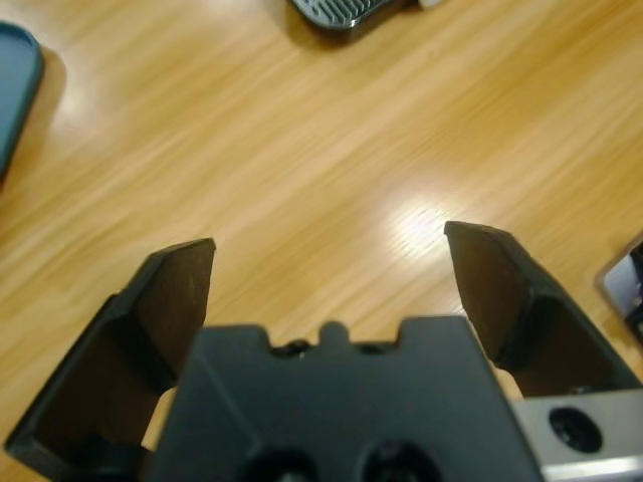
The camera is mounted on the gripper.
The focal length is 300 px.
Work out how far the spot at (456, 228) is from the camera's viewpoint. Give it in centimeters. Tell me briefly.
Estimated at 11.1 centimetres.

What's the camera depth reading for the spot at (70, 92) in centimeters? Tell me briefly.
About 23.4 centimetres from the camera.

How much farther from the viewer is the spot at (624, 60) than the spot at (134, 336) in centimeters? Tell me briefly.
19.4 centimetres behind.

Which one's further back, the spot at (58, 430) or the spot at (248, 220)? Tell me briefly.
The spot at (248, 220) lies farther out.

